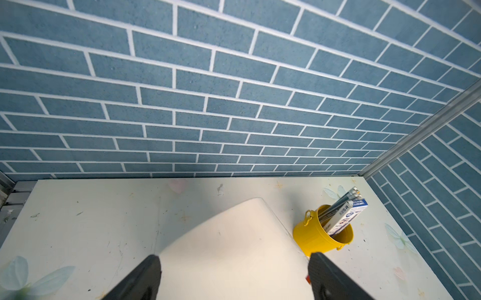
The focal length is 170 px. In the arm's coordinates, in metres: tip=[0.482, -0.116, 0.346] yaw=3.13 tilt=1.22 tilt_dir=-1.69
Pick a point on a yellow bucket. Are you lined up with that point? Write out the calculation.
Yellow bucket: pixel (313, 240)
Where the gripper would land if lowered vertically: (207, 284)
Offset right in the picture: about 0.282 m
Offset up in the picture: about 0.117 m
Picture right, in the arm's axes = (cos(yaw), sin(yaw)) = (cos(3.13), sin(3.13)) = (-1.000, 0.012)
Picture up, in the arm's axes = (-sin(yaw), cos(yaw)) = (-0.012, -1.000)
Move = offset right * picture right + offset up * picture up = 0.282 * (-1.000, 0.012) + 0.117 * (-0.012, -1.000) = (-0.283, -0.114) m
Target = tip + move = (0.482, -0.116) + (-0.283, -0.114) = (0.199, -0.230) m
Distance to move = sqrt((-0.283)^2 + (-0.114)^2) = 0.305 m
Lined up (within 0.02 m)? 0.305 >= 0.02, so no
